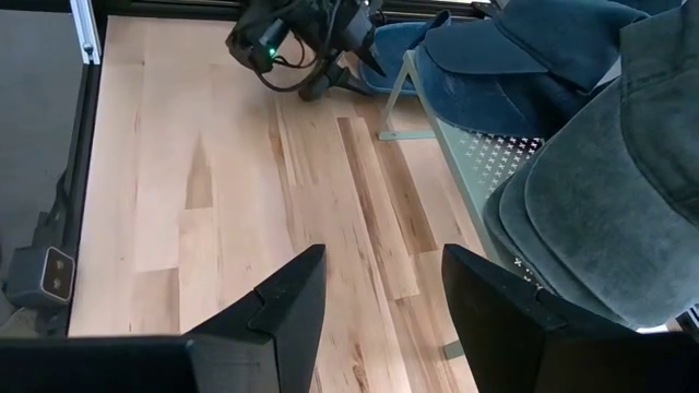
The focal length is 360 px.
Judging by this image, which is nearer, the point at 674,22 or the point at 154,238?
the point at 674,22

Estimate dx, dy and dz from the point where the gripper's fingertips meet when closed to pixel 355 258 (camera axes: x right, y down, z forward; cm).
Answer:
(-1.0, 5.7, 32.4)

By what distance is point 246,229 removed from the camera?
16.50 inches

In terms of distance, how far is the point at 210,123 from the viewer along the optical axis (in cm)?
48.3

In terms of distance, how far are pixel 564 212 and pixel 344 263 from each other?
244mm

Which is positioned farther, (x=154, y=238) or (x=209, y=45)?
(x=209, y=45)

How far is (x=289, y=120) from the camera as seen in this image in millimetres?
517

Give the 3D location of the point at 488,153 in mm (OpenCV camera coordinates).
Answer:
(134, -43, 356)

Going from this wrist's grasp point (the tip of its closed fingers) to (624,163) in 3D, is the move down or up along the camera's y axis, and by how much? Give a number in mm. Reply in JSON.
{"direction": "up", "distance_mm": 42}

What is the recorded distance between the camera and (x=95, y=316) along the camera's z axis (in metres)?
0.339

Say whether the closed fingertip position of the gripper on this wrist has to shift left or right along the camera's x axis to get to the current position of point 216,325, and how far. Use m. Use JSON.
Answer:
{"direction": "left", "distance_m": 0.034}

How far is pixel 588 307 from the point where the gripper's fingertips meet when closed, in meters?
0.223

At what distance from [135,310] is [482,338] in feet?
1.228

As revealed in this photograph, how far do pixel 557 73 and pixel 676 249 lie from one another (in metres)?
0.167

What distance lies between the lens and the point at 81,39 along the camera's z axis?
481mm

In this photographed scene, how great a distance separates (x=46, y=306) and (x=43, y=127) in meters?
0.236

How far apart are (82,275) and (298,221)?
0.748 ft

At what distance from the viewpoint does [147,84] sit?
0.493 metres

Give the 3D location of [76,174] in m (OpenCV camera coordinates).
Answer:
(-0.321, -0.026, 0.404)

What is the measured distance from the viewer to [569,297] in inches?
10.13

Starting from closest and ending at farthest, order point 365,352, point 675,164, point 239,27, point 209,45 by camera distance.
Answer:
point 675,164, point 365,352, point 239,27, point 209,45

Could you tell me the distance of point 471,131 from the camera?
0.363 metres

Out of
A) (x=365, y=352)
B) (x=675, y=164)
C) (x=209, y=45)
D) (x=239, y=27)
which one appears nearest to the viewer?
(x=675, y=164)

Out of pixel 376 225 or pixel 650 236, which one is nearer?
pixel 650 236

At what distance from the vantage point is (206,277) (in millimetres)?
381

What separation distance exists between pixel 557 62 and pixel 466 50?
0.278 ft

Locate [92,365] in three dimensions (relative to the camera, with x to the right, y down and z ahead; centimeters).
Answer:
(-2.6, 1.7, 3.5)
